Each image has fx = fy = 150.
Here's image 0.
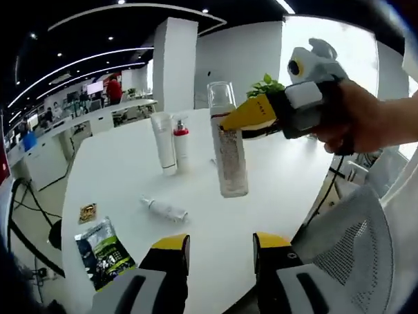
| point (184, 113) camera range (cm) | 120.5 |
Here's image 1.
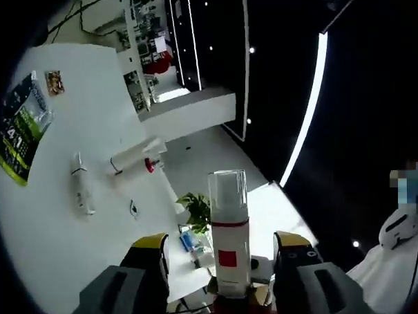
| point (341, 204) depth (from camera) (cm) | 161.1 |
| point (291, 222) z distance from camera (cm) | 231.8 |
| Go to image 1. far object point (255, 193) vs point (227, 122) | point (227, 122) |
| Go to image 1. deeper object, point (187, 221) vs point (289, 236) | point (187, 221) |
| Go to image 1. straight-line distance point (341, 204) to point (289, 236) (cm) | 276.3 |
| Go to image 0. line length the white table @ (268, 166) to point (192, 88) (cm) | 281.1 |
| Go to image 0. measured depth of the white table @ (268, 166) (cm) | 47.1 |
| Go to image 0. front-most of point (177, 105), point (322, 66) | point (322, 66) |
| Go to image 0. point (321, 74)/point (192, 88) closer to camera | point (321, 74) |
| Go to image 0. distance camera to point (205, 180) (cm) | 39.9 |
